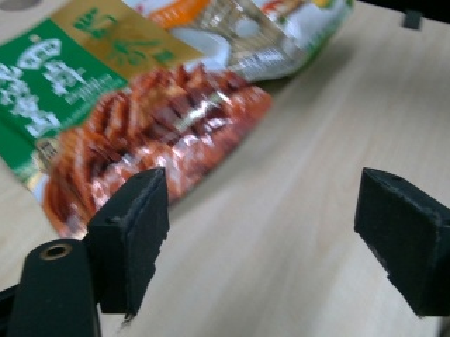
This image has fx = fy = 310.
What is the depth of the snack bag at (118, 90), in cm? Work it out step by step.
True size: about 15.9 cm
Opposite edges: (14, 172), (181, 42)
Size in the image = sqrt((181 - 14)^2 + (172 - 42)^2) = 212 px
Depth = focal length * true size / size in the image = 310 * 15.9 / 212 = 23.2 cm
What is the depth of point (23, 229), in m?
0.19
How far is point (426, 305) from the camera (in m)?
0.07
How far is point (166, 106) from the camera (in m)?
0.22
